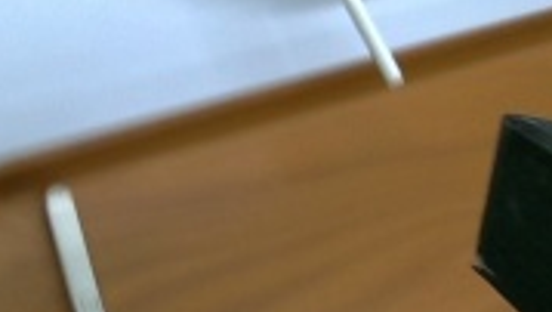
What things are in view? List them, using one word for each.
sticks, block, wood
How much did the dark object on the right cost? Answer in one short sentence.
I can't tell its price from the photo.
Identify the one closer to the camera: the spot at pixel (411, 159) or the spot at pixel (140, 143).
The spot at pixel (140, 143)
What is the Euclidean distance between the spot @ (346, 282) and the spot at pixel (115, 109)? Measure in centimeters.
8.1 centimeters
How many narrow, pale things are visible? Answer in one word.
Two
